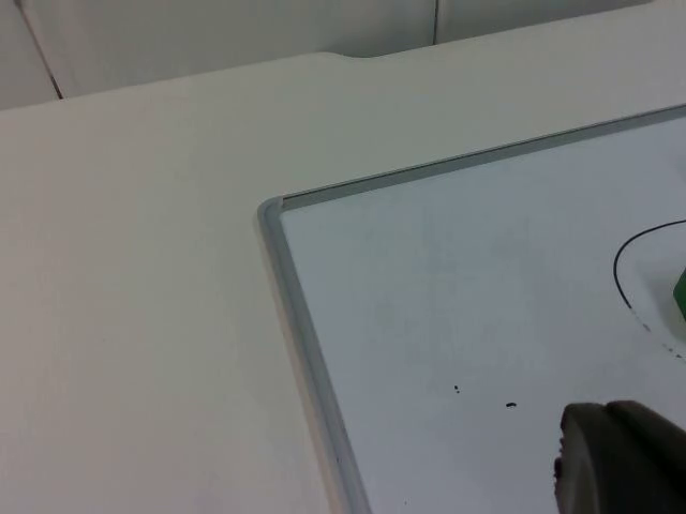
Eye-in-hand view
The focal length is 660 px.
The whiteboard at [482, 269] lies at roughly 48 centimetres from the camera.
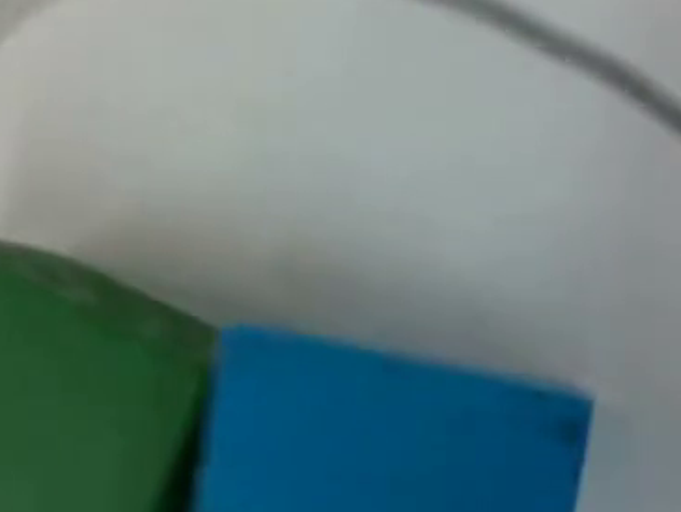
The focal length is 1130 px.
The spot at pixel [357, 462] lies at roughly 15 centimetres from the camera.
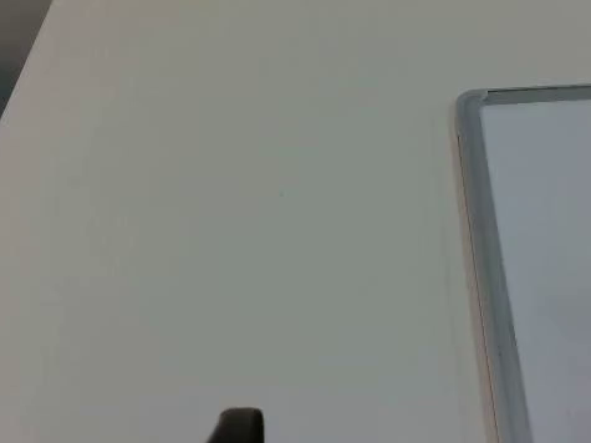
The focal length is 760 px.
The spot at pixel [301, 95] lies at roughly 60 centimetres from the camera.
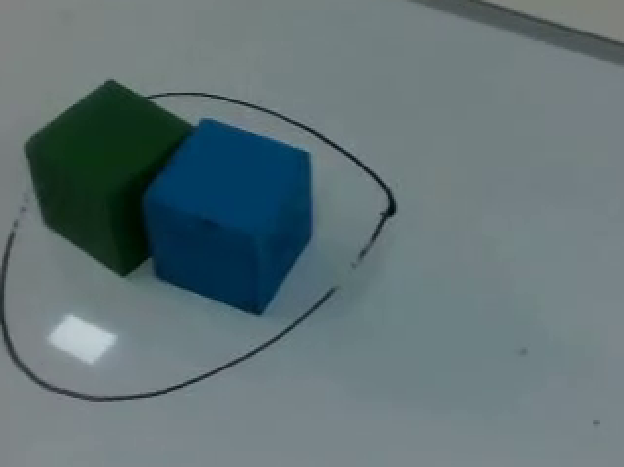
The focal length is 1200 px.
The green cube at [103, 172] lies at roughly 47 centimetres from the camera.
